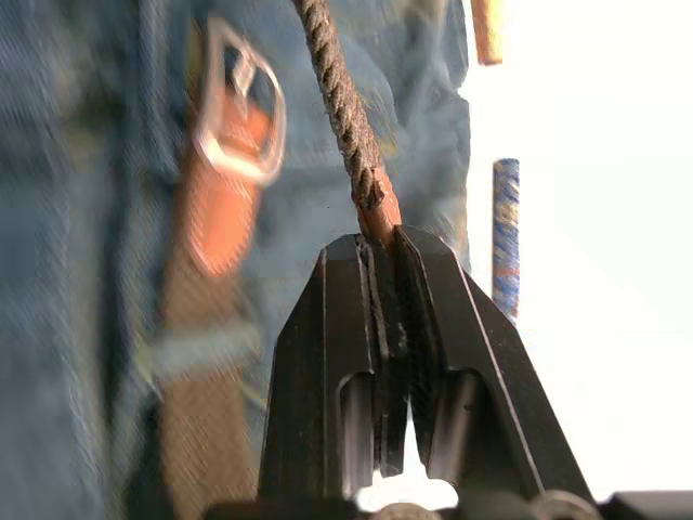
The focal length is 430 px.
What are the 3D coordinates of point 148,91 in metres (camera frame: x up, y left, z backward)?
(0.049, 0.059, -0.126)

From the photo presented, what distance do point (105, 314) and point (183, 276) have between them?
0.076 feet

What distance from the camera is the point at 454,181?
0.36 meters

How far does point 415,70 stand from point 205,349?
0.27 metres

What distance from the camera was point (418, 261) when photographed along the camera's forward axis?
7.3cm

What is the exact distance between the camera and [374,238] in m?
0.09

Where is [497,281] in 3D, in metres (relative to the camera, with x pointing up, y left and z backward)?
(-0.039, -0.235, -0.657)

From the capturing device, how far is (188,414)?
4.87 inches

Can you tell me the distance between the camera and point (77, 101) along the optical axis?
0.11 meters

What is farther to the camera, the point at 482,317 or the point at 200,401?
the point at 200,401

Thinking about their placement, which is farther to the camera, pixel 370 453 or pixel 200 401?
pixel 200 401

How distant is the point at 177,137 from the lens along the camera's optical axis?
0.13m

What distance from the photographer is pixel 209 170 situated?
0.13m

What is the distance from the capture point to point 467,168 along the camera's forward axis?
1.237 ft

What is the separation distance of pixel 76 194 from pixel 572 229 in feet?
2.43

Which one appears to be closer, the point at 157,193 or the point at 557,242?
the point at 157,193

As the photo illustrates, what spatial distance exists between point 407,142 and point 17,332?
0.25 m

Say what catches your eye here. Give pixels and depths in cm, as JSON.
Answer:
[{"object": "buckle", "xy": [242, 102], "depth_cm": 14.4}]
